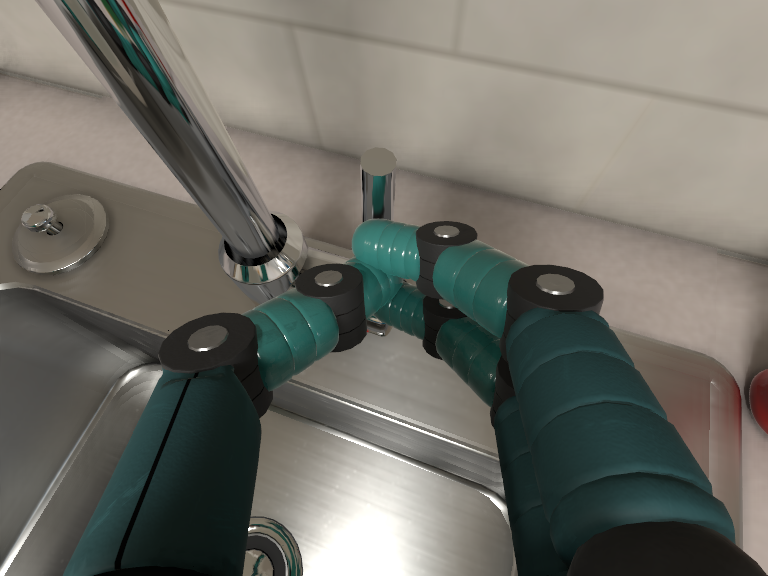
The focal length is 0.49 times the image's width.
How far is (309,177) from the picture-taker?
11.96 inches

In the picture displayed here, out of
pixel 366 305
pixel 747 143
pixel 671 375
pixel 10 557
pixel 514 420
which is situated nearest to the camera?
pixel 514 420

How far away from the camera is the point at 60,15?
0.08 meters

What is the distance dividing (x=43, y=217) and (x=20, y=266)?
4.3cm

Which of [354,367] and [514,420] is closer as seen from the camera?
[514,420]

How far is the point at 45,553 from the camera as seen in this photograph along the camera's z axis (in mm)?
354

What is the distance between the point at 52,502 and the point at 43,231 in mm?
272

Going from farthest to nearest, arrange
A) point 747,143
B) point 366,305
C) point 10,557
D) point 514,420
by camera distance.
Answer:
1. point 10,557
2. point 747,143
3. point 366,305
4. point 514,420

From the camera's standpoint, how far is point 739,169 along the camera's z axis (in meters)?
0.21

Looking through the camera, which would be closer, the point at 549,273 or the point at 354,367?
the point at 549,273

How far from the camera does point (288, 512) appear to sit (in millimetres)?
359

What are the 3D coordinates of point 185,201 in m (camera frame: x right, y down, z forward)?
(-0.153, -0.067, 0.298)

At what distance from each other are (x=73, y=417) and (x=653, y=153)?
1.721 feet

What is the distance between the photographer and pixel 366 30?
0.21 meters

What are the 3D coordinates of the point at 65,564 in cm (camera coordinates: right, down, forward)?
(-28.8, 25.0, 35.0)

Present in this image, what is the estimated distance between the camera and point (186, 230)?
0.28 m

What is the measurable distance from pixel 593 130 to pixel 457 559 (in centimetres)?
35.2

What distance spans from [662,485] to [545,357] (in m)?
0.02

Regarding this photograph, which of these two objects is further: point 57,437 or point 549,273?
point 57,437

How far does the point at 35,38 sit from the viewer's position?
0.31 metres

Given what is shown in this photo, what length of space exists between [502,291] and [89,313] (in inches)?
12.24

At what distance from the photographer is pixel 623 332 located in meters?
0.24

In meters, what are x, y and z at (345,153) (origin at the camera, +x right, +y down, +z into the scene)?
(-0.031, -0.107, 0.308)
